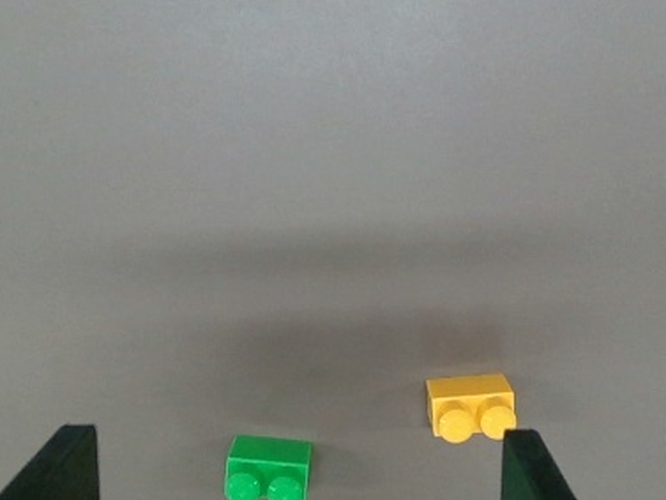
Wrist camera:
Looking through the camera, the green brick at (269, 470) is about 51.7 centimetres away.
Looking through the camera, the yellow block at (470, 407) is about 50.9 centimetres away.
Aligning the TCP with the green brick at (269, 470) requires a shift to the left.
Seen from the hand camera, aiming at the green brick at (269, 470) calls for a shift down.
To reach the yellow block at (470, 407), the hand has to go right.
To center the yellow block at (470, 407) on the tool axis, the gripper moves 10.2 centimetres right and 13.4 centimetres down.
